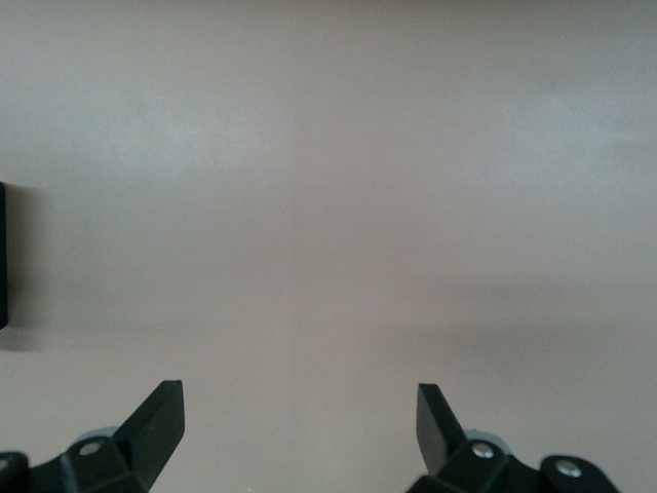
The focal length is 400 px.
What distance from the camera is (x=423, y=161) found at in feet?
1.828

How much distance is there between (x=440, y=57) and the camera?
0.540 meters

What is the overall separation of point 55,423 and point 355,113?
65.7cm

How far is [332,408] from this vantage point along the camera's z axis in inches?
23.72

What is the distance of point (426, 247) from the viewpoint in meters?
0.571

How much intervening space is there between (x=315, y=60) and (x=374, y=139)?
0.441 feet

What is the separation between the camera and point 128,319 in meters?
0.593

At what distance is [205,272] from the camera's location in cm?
58.2

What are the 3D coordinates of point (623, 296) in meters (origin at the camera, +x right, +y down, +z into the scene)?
(0.426, 0.070, 0.573)

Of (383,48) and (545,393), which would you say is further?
(545,393)

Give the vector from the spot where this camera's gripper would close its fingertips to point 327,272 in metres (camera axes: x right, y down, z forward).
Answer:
(0.006, -0.024, 0.415)

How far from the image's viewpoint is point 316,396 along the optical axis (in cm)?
60.1

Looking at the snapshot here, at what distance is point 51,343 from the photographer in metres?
0.600

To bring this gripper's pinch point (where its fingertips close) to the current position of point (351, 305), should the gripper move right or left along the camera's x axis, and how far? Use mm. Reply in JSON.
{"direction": "right", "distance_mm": 41}

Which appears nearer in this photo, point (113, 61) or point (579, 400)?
point (113, 61)

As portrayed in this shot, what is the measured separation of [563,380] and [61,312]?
762 millimetres

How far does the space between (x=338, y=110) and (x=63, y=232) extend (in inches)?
17.28

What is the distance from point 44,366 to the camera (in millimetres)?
604

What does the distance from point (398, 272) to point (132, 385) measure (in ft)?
1.441

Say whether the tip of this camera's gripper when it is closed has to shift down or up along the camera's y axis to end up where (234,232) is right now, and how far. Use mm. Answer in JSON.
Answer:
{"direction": "up", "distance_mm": 82}

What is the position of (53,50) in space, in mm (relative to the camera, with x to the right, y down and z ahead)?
(-387, -275, 549)

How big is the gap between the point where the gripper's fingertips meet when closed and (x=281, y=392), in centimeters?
47.0

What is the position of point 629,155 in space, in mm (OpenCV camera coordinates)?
(418, -129, 550)

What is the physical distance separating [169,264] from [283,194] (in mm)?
197

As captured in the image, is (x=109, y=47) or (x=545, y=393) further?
(x=545, y=393)
